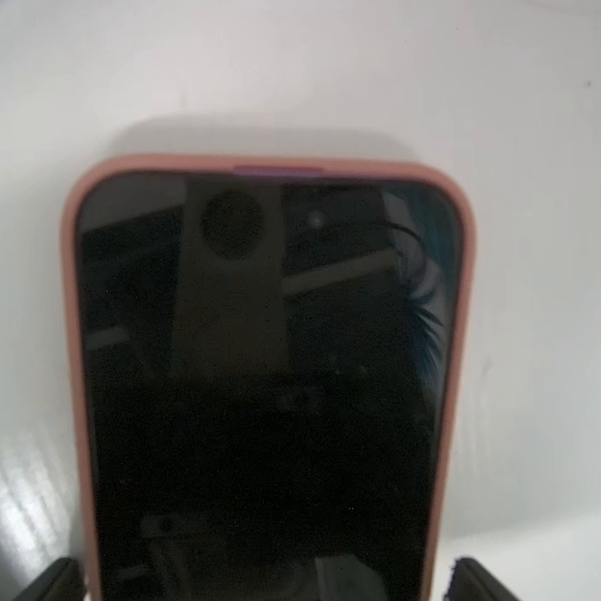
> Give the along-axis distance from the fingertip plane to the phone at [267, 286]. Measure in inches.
0.4 in
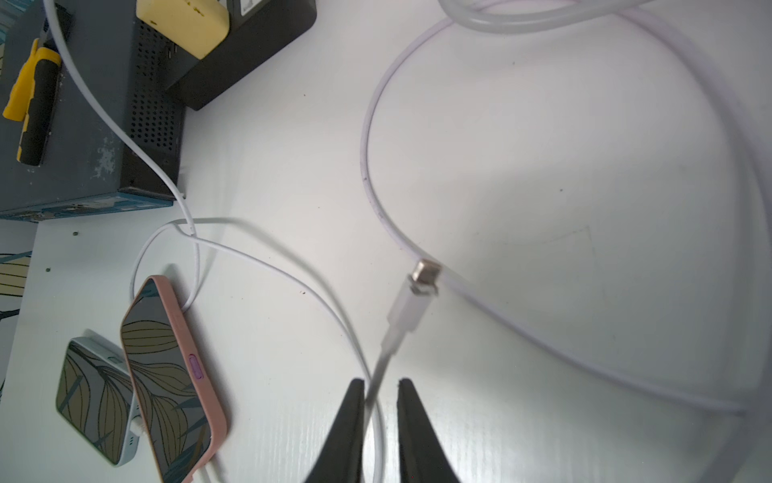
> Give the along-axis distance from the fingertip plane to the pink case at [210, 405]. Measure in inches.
2.4 in
